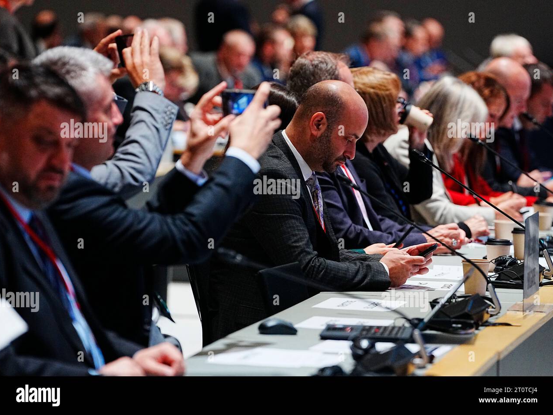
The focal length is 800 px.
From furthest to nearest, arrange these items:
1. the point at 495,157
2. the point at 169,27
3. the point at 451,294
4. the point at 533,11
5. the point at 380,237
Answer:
the point at 533,11 > the point at 169,27 > the point at 495,157 > the point at 380,237 > the point at 451,294

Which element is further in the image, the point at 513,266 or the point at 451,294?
the point at 513,266

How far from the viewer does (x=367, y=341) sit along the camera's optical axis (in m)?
1.69

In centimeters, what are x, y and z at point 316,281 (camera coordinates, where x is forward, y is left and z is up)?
(237, -12, -22)

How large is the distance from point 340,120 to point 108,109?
0.94 metres

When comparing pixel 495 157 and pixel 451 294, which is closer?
pixel 451 294

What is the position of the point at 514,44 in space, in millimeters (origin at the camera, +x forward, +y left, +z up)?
(6125, -1828, 1252)

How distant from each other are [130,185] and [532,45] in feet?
29.6

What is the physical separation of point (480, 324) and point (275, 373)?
0.66 m

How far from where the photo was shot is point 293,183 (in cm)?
247

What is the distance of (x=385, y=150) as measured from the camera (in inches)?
144

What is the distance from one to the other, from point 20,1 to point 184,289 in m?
2.06

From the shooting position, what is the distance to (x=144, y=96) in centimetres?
225

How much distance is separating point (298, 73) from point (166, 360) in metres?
1.87

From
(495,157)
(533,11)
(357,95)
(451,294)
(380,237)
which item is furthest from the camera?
(533,11)

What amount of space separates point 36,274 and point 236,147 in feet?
1.65

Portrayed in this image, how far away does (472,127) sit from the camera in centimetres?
388

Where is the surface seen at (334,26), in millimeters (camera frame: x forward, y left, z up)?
(11117, -810, 2520)

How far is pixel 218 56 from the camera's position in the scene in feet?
25.2

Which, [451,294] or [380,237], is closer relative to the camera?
[451,294]

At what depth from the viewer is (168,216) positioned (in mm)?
1688

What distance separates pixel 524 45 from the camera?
6210mm

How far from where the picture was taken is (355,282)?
2398mm
